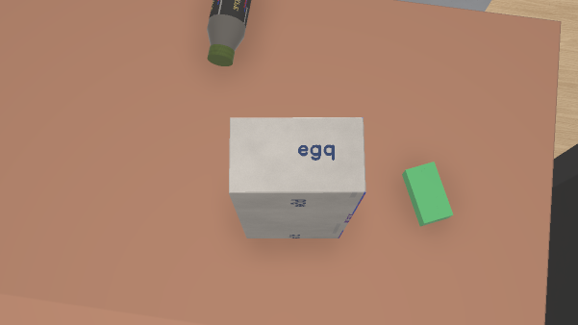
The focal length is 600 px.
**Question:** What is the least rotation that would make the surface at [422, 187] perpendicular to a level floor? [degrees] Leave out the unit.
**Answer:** 90

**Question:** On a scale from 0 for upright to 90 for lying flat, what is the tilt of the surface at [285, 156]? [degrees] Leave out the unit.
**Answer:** 90

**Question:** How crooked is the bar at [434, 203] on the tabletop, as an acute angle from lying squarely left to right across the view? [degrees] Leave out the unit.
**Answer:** 73

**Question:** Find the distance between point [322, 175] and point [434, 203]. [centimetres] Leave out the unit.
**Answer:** 25

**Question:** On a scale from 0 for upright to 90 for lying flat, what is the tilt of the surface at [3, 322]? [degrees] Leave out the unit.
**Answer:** 90

